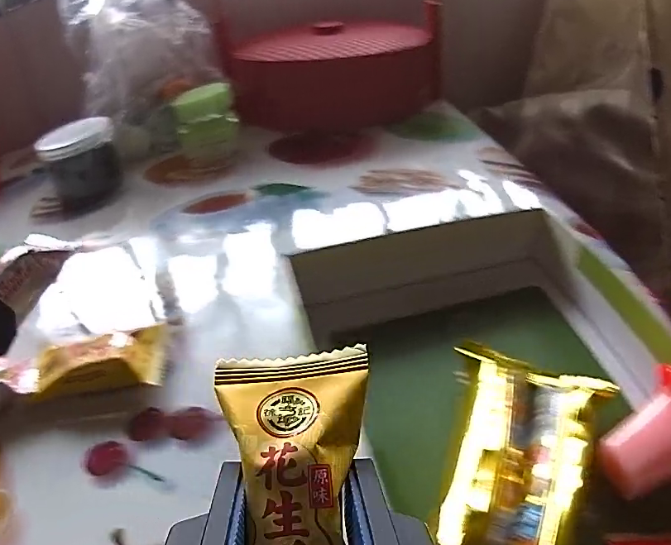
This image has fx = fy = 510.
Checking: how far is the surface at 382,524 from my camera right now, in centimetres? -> The surface at 382,524 sits about 8.8 cm away.
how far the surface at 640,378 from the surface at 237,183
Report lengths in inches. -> Close to 12.4 in.
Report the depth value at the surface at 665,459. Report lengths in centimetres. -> The depth is 14.7 cm.
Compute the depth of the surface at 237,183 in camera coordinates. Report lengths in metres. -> That's 0.397 m.
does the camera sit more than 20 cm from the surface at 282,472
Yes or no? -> no
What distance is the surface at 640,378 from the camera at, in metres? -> The depth is 0.202 m.
